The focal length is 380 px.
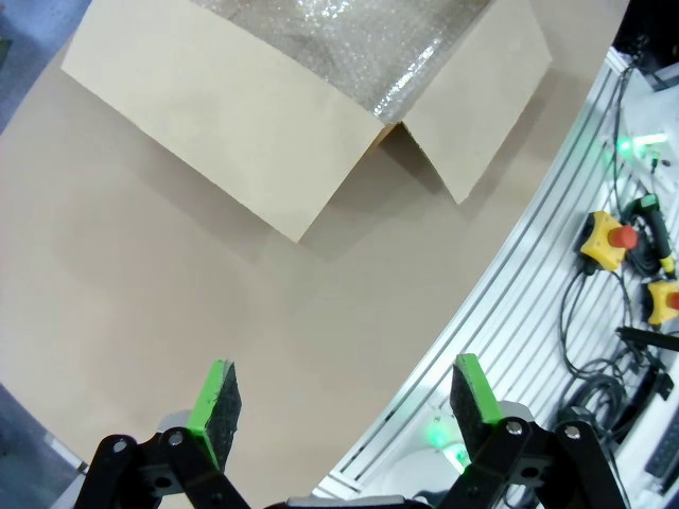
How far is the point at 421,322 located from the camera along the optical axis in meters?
0.408

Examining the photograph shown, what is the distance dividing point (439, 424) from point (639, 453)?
0.521 m

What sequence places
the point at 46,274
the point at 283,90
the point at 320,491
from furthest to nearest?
the point at 320,491 → the point at 46,274 → the point at 283,90

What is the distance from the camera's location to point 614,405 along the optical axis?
593 mm

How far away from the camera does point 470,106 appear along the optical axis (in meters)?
0.323

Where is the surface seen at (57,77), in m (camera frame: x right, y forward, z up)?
(-0.348, 0.347, 0.226)

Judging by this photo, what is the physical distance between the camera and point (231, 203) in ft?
1.249

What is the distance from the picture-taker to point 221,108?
1.001 ft

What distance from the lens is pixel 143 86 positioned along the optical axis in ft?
1.001

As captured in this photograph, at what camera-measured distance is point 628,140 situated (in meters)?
0.588

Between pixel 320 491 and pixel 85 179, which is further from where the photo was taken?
pixel 320 491

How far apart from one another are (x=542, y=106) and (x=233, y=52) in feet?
1.228

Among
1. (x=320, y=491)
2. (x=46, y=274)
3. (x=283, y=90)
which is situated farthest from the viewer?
(x=320, y=491)

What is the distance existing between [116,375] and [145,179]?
0.725 feet

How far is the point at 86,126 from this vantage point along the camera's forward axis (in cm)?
35.6

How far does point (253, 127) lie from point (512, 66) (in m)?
0.271

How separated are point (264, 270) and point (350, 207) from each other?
0.360ft

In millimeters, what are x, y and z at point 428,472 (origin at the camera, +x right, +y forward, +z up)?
(141, 537, -337)

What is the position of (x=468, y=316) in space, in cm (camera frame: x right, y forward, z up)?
(19.9, 56.6, -8.7)

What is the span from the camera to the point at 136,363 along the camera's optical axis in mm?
374

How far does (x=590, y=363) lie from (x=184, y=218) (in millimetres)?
705

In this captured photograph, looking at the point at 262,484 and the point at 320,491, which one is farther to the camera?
the point at 320,491
